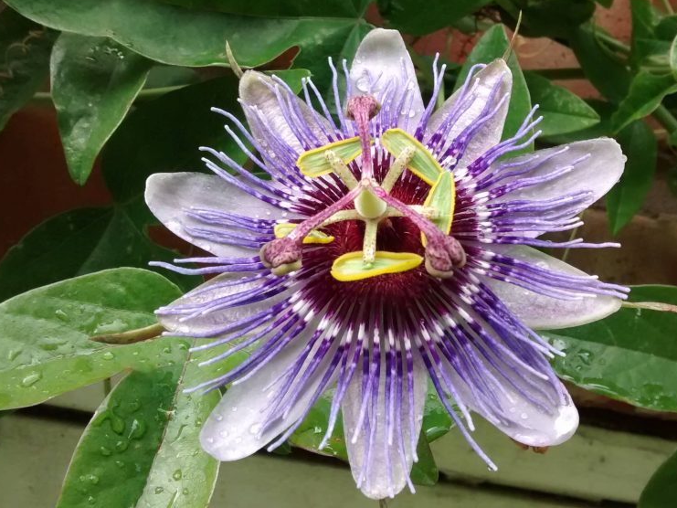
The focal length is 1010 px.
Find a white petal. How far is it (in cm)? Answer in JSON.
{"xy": [203, 196], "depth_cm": 16.5}
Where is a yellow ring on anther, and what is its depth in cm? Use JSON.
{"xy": [375, 269], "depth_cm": 15.1}
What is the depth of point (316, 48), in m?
0.187
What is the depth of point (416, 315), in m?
0.169
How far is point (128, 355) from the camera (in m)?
0.171
